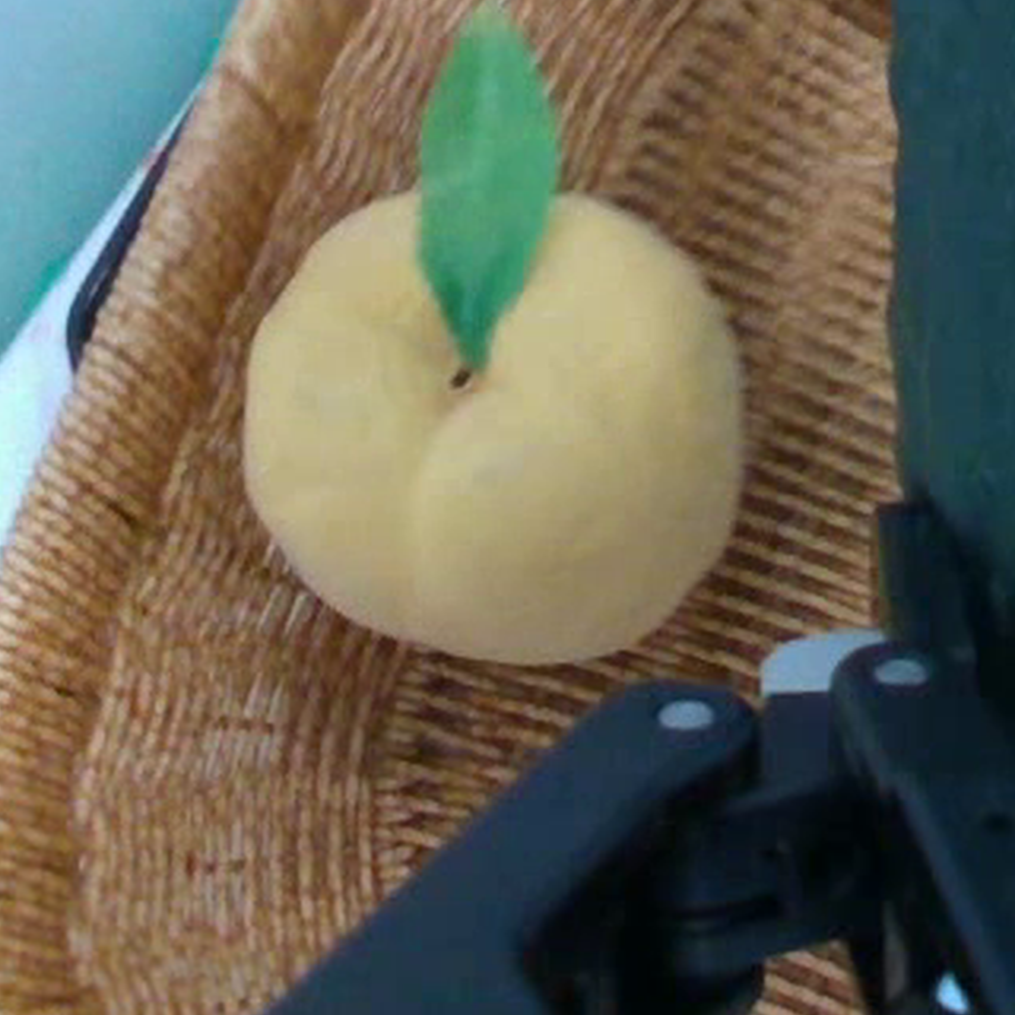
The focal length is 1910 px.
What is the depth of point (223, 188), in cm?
30.2
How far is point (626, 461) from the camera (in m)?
0.288
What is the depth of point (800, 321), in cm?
35.9
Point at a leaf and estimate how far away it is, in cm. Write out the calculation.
Position in the image: (490, 179)
Opposite edges: (488, 7), (488, 363)
Apparent span = 363 − 7 = 356 px
Physical span ≈ 5.4 cm
Depth = focal length × physical span / apparent span = 1910 × 5.4 / 356 = 29.0 cm
